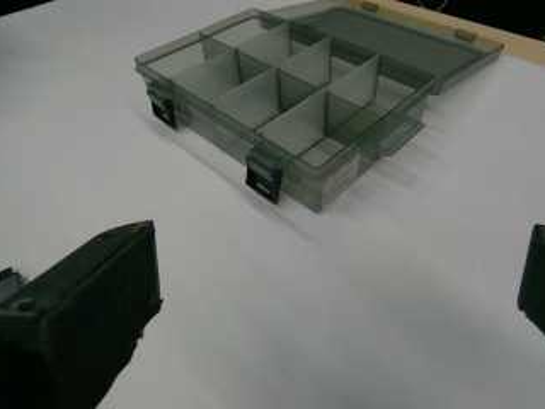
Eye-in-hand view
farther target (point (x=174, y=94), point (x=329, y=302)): point (x=174, y=94)
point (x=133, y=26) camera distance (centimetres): 45
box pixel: (x=281, y=94)
